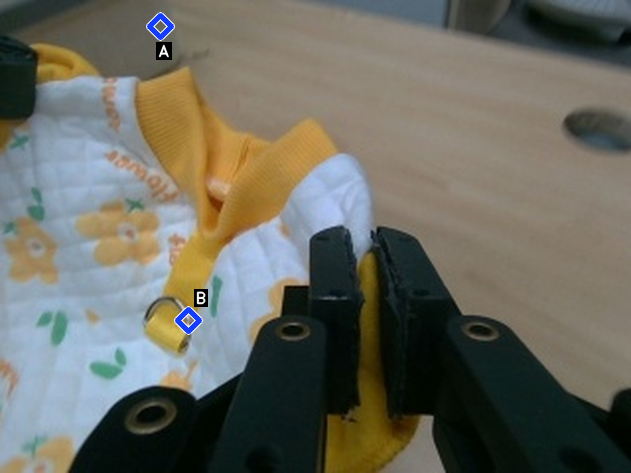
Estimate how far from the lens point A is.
13.5 inches
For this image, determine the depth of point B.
6.3 inches
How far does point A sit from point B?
11.1 inches
